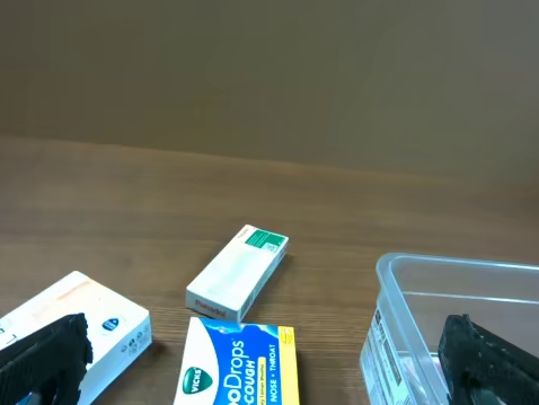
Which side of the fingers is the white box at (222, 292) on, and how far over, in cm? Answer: 3.7cm left
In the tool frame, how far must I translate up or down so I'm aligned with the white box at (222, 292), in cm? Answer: 12.8cm down
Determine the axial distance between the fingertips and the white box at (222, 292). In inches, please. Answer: 6.7in
